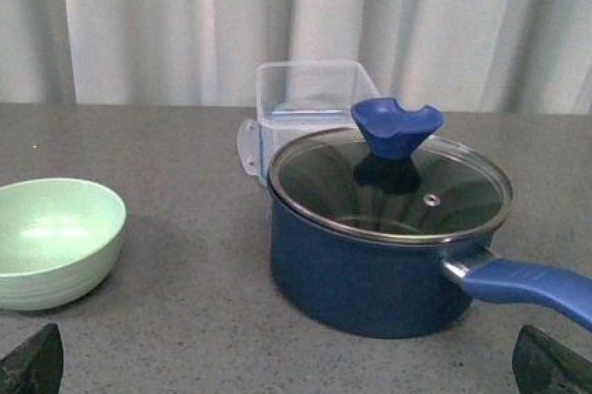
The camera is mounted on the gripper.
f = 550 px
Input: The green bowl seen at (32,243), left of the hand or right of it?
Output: Relative to the end effector, the green bowl falls on the left.
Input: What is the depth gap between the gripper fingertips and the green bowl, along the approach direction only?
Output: The green bowl lies ahead of the gripper tips, along the gripper axis, by 30.2 cm.
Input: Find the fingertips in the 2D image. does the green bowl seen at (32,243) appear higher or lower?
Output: In the 2D image, the green bowl seen at (32,243) appears higher than the fingertips.
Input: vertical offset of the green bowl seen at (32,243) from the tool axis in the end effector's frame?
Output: For the arm to point straight at the green bowl seen at (32,243), its up/down shift in gripper coordinates is 17.5 cm down.
